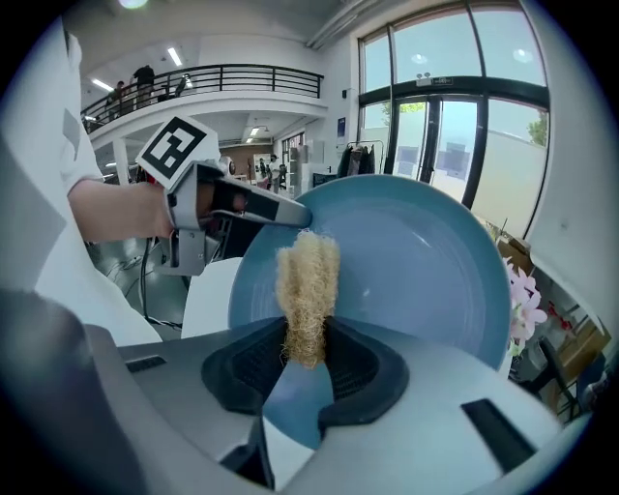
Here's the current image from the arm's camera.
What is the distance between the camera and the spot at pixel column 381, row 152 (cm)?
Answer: Depth: 237.5 cm.
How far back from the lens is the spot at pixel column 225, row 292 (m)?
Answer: Around 0.342 m.
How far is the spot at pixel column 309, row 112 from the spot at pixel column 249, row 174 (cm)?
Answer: Estimated: 418.2 cm.
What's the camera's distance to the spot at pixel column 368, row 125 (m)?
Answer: 2.539 m or so.
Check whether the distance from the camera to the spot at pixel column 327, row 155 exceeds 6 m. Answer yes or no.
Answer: no
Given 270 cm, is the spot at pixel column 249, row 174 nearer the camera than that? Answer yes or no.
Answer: no
